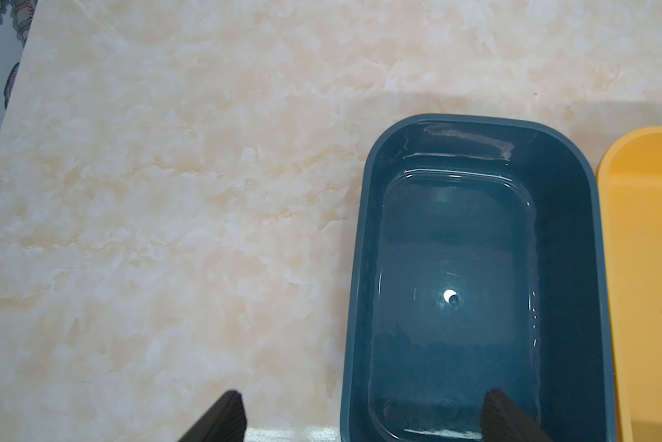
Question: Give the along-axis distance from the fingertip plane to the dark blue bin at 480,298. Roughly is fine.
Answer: 15 centimetres

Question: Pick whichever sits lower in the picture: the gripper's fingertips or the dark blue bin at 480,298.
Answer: The gripper's fingertips

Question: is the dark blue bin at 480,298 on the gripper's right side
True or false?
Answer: True

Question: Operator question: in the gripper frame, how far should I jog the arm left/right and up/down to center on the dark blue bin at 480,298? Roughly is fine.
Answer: Right by 10 centimetres, down by 8 centimetres

